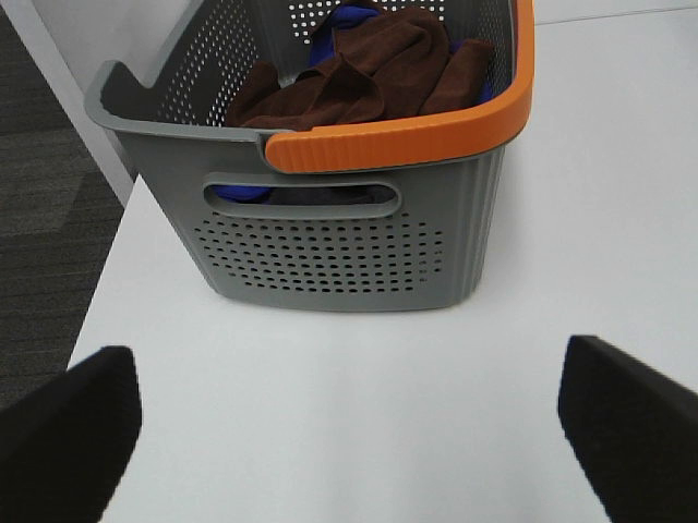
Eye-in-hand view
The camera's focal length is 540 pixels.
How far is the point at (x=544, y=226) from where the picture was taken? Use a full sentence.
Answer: The estimated depth of the point at (x=544, y=226) from the camera is 18.4 in.
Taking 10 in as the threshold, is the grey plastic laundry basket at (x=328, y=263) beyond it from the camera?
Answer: yep
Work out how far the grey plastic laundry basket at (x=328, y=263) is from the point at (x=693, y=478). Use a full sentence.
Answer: The distance from the grey plastic laundry basket at (x=328, y=263) to the point at (x=693, y=478) is 11.9 in.
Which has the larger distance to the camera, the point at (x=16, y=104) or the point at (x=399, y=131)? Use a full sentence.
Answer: In this photo, of the point at (x=16, y=104) and the point at (x=399, y=131), the more distant one is the point at (x=16, y=104).
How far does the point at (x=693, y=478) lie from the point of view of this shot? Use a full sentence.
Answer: The camera sees the point at (x=693, y=478) at a depth of 3.2 in.
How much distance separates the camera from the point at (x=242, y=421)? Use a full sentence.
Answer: From where the picture was taken, the point at (x=242, y=421) is about 15.1 in away.
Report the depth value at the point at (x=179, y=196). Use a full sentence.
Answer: Relative to the camera, the point at (x=179, y=196) sits at a depth of 13.6 in.
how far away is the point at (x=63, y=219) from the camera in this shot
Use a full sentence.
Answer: The camera is separated from the point at (x=63, y=219) by 61.1 in.
